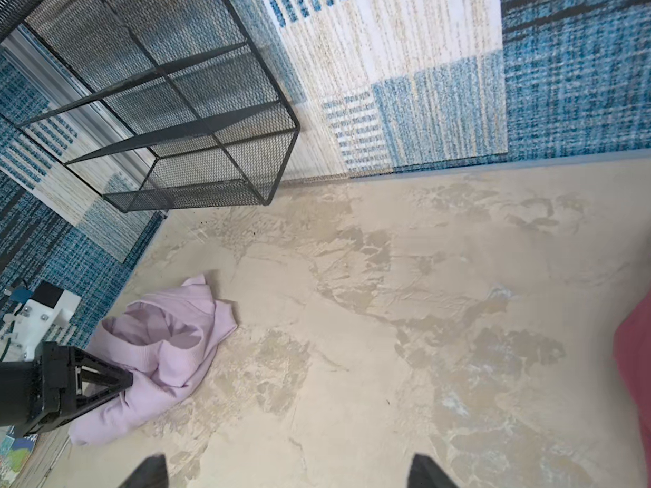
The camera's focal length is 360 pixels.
would 0.6 meters of forward travel leave the gripper short of the cloth at (170, 343) No.
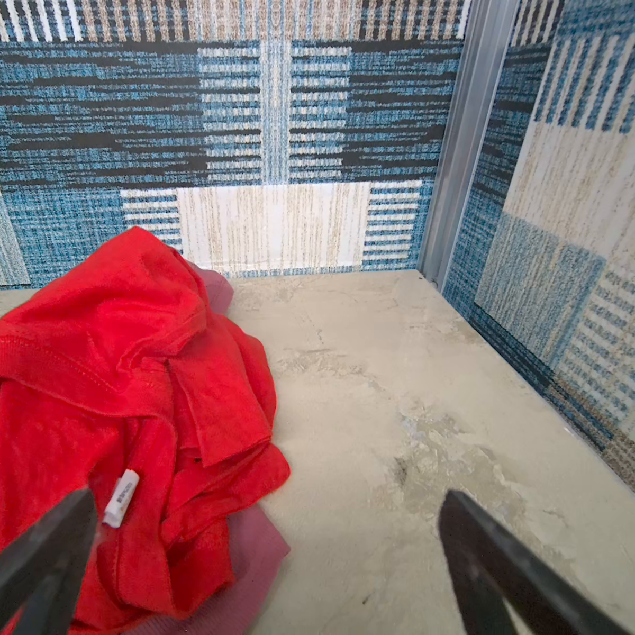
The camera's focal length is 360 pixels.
would 0.16 meters of forward travel leave the gripper short of the bright red cloth at (94, 396) No.
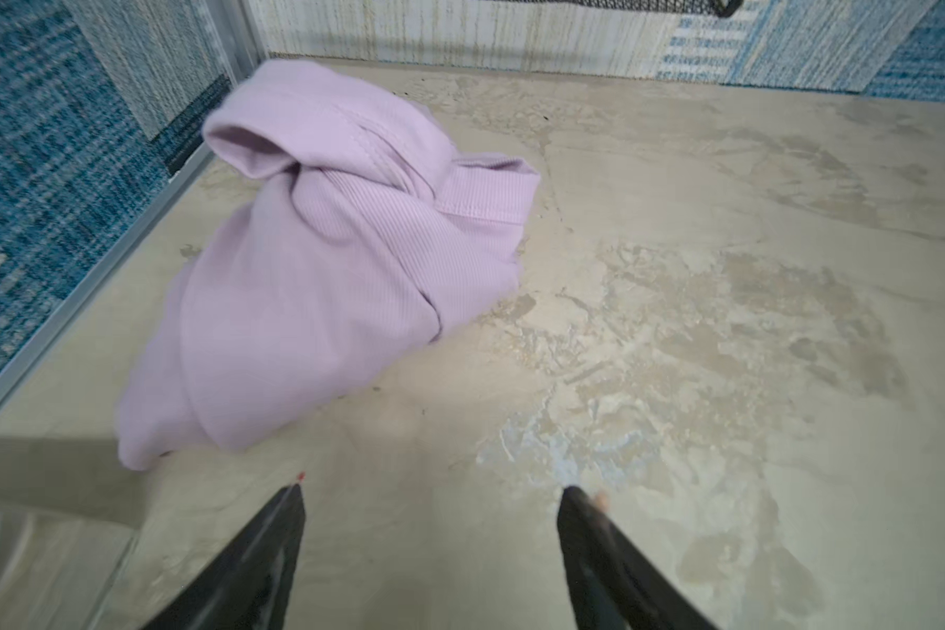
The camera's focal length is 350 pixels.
would 0.028 meters of forward travel leave the gripper short of the cloth at (326, 261) Yes.
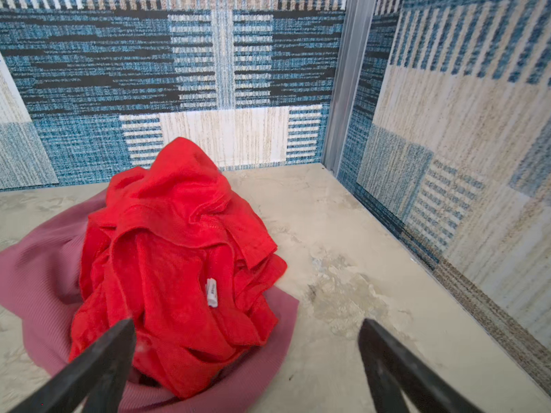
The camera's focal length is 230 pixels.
would 0.072 meters of forward travel leave the gripper short of the bright red cloth at (177, 257) Yes.
